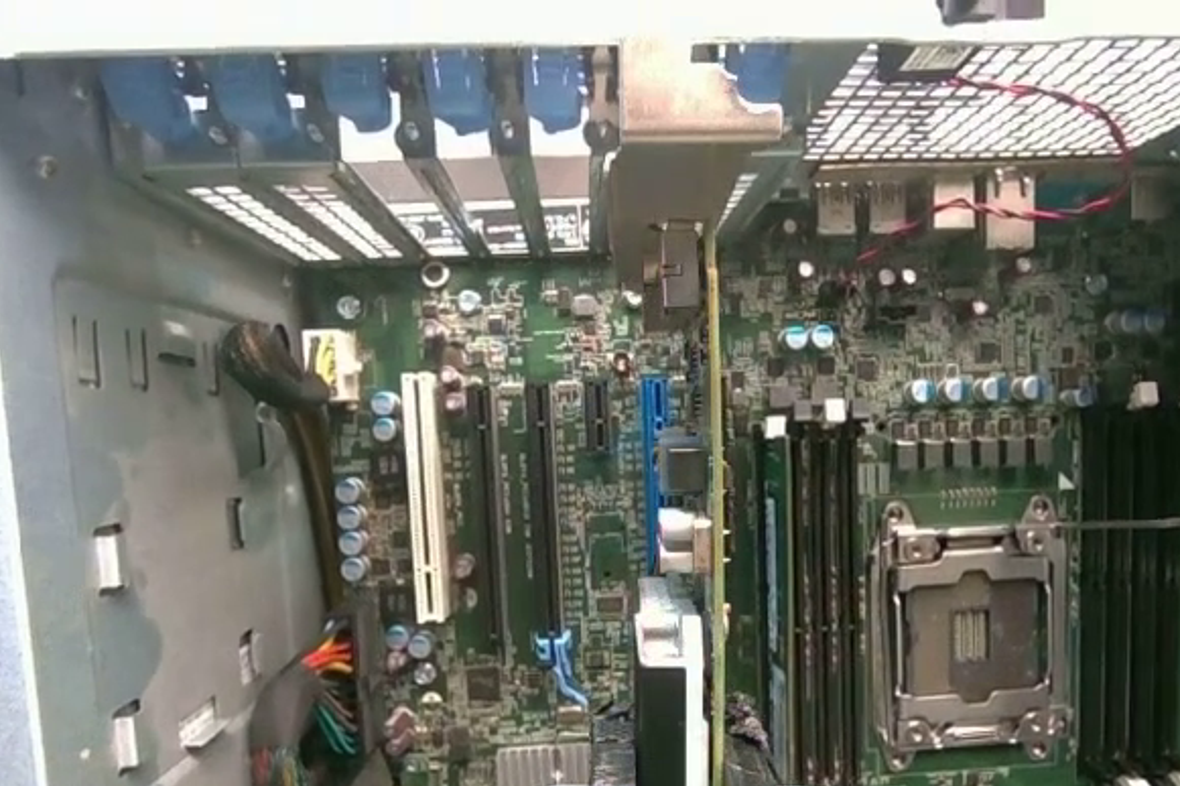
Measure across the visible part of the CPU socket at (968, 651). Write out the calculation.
True size ≈ 8.4 cm
Edges: (966, 526), (971, 745)
Apparent size = √((971 - 966)² + (745 - 526)²) = 219 px
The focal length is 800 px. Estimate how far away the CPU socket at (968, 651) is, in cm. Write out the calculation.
Depth = focal length × true size / apparent size = 800 × 8.4 / 219 = 30.7 cm
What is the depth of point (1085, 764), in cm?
30.6
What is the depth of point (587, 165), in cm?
18.6
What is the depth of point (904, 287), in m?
0.286
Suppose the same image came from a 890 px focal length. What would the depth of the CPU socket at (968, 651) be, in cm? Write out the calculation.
Depth = focal length × true size / apparent size = 890 × 8.4 / 219 = 34.1 cm
